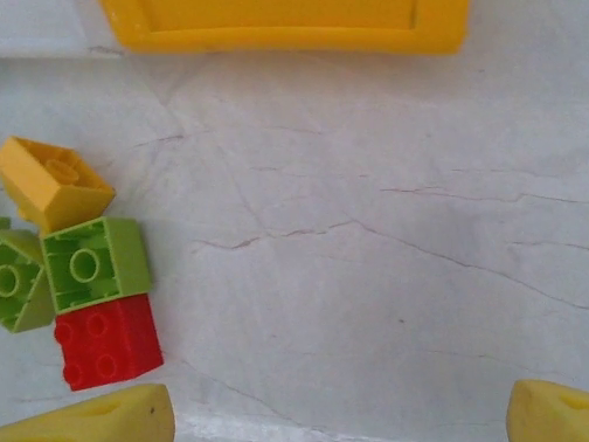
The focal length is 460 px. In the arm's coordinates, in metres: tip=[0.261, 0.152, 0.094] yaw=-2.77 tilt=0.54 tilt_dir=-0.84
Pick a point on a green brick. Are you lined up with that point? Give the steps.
Green brick: pixel (96, 260)
Going straight down, the gripper lands at: (382, 334)
Offset right in the image: about -0.109 m
Offset up in the image: about 0.029 m
Image right, in the arm's axes = (cos(yaw), sin(yaw)) = (cos(-2.77), sin(-2.77)) = (-0.932, -0.363)
Image up, in the arm's axes = (-sin(yaw), cos(yaw)) = (0.363, -0.932)
Move = offset right * image right + offset up * image up = -0.109 * (-0.932, -0.363) + 0.029 * (0.363, -0.932) = (0.112, 0.013) m
Target = tip + move = (0.261, 0.152) + (0.112, 0.013) = (0.373, 0.165) m
Distance to move = sqrt(0.112^2 + 0.013^2) = 0.113 m
Lined up (within 0.02 m)? 0.113 >= 0.02, so no
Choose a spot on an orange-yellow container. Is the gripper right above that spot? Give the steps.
Orange-yellow container: pixel (168, 0)
Going straight down, the gripper lands at: (382, 334)
Offset right in the image: about -0.063 m
Offset up in the image: about 0.114 m
Image right, in the arm's axes = (cos(yaw), sin(yaw)) = (cos(-2.77), sin(-2.77)) = (-0.932, -0.363)
Image up, in the arm's axes = (-sin(yaw), cos(yaw)) = (0.363, -0.932)
Move = offset right * image right + offset up * image up = -0.063 * (-0.932, -0.363) + 0.114 * (0.363, -0.932) = (0.100, -0.083) m
Target = tip + move = (0.261, 0.152) + (0.100, -0.083) = (0.361, 0.069) m
Distance to move = sqrt(0.100^2 + (-0.083)^2) = 0.130 m
Lined up (within 0.02 m)? 0.130 >= 0.02, so no
